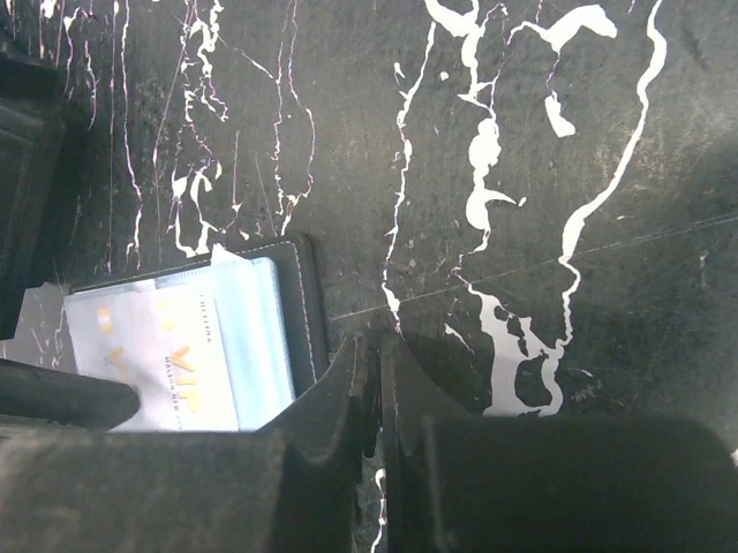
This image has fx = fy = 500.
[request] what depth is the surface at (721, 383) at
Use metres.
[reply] 0.107 metres
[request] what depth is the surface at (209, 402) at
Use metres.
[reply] 0.192 metres
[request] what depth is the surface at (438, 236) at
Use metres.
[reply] 0.141 metres
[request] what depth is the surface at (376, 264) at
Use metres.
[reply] 0.153 metres
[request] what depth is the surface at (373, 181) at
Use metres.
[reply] 0.151 metres
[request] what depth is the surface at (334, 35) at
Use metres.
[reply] 0.152 metres
